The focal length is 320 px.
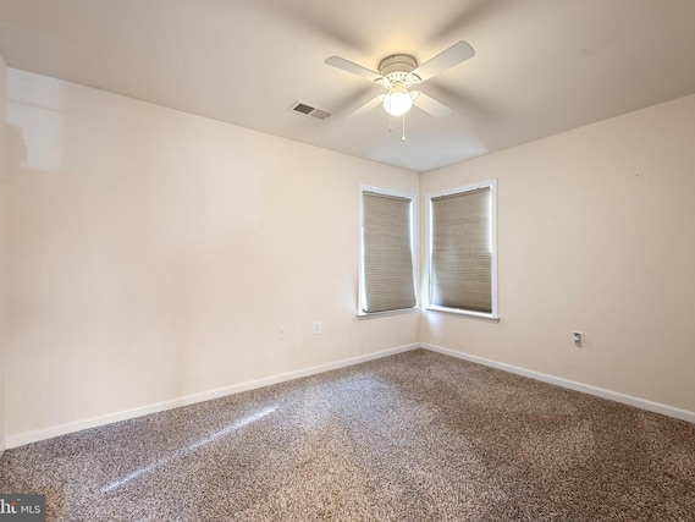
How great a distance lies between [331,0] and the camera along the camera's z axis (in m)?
1.55

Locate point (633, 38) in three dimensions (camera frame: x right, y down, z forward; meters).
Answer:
(1.62, -1.26, 1.76)

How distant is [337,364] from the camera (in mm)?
3611

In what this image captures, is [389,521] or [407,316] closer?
[389,521]

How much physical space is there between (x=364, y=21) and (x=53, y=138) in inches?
87.8

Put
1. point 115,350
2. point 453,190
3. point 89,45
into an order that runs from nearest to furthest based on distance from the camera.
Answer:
point 89,45, point 115,350, point 453,190

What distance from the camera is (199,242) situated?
276cm

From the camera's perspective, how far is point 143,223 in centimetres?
251

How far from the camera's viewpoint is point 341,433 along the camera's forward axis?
2233 millimetres

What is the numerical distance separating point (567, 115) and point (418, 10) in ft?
6.16

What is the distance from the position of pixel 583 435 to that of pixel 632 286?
135 cm

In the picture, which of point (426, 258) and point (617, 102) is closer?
point (617, 102)

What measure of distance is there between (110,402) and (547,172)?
4.32m

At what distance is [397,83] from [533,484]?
2476 mm

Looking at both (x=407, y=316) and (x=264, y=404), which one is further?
(x=407, y=316)

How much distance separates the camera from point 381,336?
13.2 ft

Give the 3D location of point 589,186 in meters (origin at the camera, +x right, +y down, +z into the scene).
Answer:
(2.23, -0.69, 2.88)

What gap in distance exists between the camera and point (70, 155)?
226cm

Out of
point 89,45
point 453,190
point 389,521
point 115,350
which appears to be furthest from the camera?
point 453,190

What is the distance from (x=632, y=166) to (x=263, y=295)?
3.46 metres

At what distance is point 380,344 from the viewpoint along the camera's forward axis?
13.1ft

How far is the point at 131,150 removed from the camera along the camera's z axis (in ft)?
8.11

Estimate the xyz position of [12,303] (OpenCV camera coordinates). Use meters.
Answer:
(-2.18, 0.28, 2.08)
